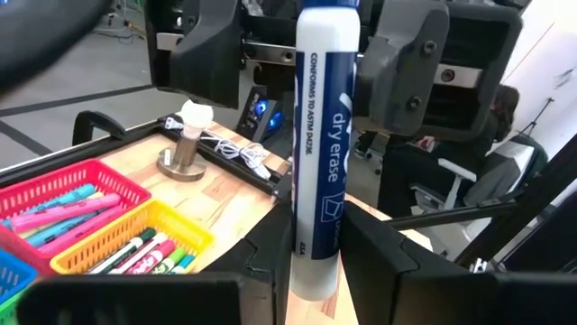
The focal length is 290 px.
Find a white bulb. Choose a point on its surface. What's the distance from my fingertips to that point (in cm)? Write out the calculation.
Where the fingertips would meet: pixel (317, 216), depth ≈ 11.0 cm
White bulb: pixel (196, 114), depth ≈ 54.0 cm
Forward = object depth - fingertip depth = 54.0 - 11.0 = 43.0 cm
Right of the fingertips ≈ -18.3 cm
Down from the fingertips ≈ -11.4 cm
Total distance = √(forward² + right² + down²) = √(43.0² + (-18.3)² + (-11.4)²) = 48.1 cm
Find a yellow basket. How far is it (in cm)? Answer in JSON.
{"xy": [153, 215], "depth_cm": 42.5}
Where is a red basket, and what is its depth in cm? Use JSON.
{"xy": [27, 194], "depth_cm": 36.4}
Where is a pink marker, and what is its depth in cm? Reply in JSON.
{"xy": [27, 221], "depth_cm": 34.0}
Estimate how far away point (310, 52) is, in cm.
7.9
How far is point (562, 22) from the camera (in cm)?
300.1
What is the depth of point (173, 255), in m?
0.41
